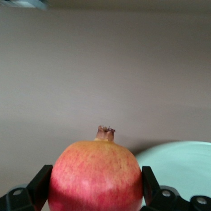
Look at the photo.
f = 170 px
Question: From the tips of the fingers, how far forward along the approach axis is the plate located at [199, 170]?
Answer: 5.2 cm

Question: What is the distance between the camera and the pomegranate located at [95, 177]?
Answer: 11.2 cm

Question: How far should the hand move laterally to line up with the plate located at [199, 170]?
Answer: right 12.4 cm

